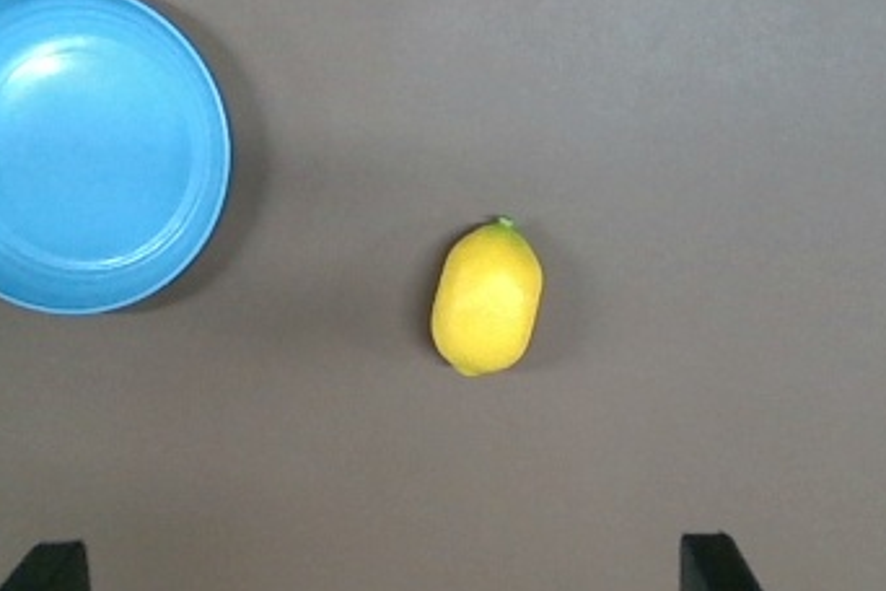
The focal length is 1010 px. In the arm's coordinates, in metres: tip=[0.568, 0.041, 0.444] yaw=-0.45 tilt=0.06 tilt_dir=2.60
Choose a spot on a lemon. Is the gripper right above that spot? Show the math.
Lemon: pixel (485, 309)
Going straight down, the gripper lands at: (473, 201)
Gap right in the image ≈ 0.009 m
Gap up in the image ≈ -0.052 m
Image right, in the arm's axes = (cos(yaw), sin(yaw)) = (cos(-0.45), sin(-0.45)) = (0.900, -0.435)
Image up, in the arm's axes = (-sin(yaw), cos(yaw)) = (0.435, 0.900)
Move = gap right × image right + gap up × image up = 0.009 × (0.900, -0.435) + (-0.052) × (0.435, 0.900) = (-0.015, -0.051) m
New position = tip + move = (0.568, 0.041) + (-0.015, -0.051) = (0.553, -0.010) m
Distance to move = √((-0.015)² + (-0.051)²) = 0.053 m
Lined up (within 0.02 m)? 0.053 ≥ 0.02, so no
